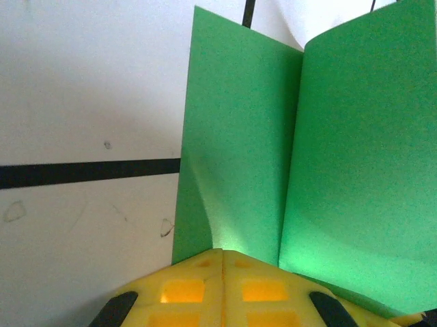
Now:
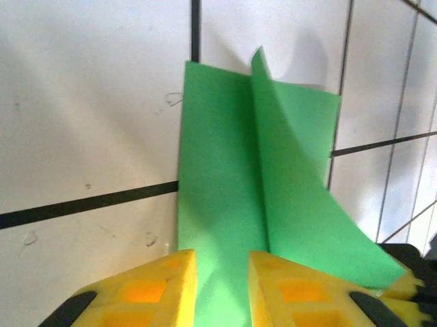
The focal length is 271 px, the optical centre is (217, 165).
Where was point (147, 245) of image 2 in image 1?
[161, 235]
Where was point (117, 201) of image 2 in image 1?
[137, 174]
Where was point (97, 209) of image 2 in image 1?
[113, 180]
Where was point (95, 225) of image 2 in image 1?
[106, 202]
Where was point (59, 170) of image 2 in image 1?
[73, 116]
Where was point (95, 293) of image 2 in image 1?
on the gripper
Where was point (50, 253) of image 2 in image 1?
[42, 237]
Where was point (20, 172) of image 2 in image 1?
[17, 106]
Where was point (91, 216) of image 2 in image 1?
[103, 189]
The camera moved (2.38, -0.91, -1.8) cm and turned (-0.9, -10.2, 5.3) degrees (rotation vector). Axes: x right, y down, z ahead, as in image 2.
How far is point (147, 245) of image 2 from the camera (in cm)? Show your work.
Match in image 1: (161, 235)
Lens distortion: small
Without the rotation = (161, 235) rotated by (0.9, 10.2, -5.3) degrees = (216, 232)
Shift in x = 216 − 147 = 69 px
Pixels from centre = 216 − 217 = -1 px
Depth = (focal length × move right − pixels from centre × move ahead) / shift = (271 × 2.38 − (-1) × (-1.8)) / 69 = (644.98 − 1.8) / 69 = 643.18 / 69 = 9.3 cm
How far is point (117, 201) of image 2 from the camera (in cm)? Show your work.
Match in image 1: (137, 174)
Lens distortion: small
Without the rotation = (137, 174) rotated by (0.9, 10.2, -5.3) degrees = (188, 174)
Shift in x = 188 − 117 = 71 px
Pixels from centre = 188 − 217 = -29 px
Depth = (focal length × move right − pixels from centre × move ahead) / shift = (271 × 2.38 − (-29) × (-1.8)) / 71 = (644.98 − 52.2) / 71 = 592.78 / 71 = 8.3 cm
